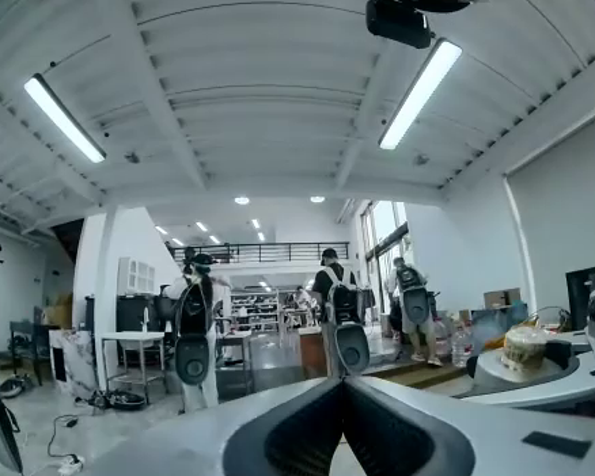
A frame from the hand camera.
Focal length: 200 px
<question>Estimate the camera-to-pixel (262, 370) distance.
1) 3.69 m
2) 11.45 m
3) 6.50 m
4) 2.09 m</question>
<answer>4)</answer>
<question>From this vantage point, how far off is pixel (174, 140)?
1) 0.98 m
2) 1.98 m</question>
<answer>2)</answer>
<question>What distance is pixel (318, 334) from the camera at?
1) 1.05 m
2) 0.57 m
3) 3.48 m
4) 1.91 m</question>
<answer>4)</answer>
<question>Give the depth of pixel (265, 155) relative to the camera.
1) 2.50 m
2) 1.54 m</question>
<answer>1)</answer>
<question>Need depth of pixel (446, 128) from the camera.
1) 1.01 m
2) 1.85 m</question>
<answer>2)</answer>
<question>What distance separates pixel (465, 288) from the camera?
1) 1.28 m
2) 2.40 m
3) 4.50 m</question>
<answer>2)</answer>
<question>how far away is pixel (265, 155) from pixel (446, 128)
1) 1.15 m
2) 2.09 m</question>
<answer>2)</answer>
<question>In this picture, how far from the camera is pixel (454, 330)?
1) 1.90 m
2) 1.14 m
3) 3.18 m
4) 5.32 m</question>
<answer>1)</answer>
